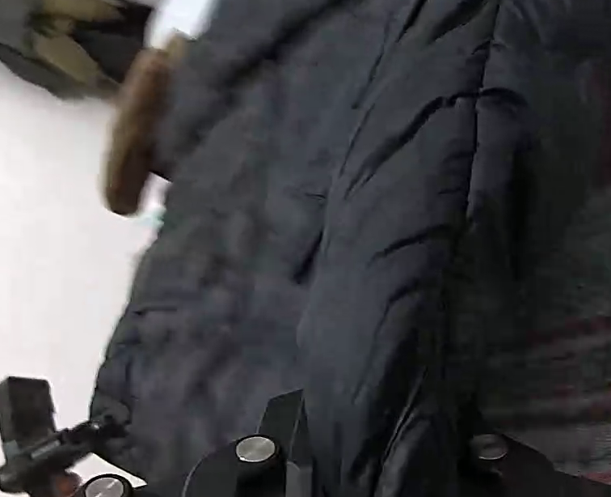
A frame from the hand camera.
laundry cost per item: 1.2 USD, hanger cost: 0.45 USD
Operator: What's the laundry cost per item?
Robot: The laundry cost is 1.2 USD per item.
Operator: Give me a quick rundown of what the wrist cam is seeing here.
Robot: Dark, padded clothing that looks like a jacket fills most of the view, with a brown furry-looking trim at the upper left and a pale wall or surface behind it. Black gripper parts with silver round fasteners show along the bottom edge. Some darker plaid fabric is at the right, and parts of the image are blurry.
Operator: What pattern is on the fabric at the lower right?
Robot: It has a faint reddish plaid or striped pattern.
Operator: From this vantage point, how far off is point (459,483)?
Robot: roughly 7.9 cm
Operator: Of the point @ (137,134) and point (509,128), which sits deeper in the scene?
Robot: the point @ (137,134)
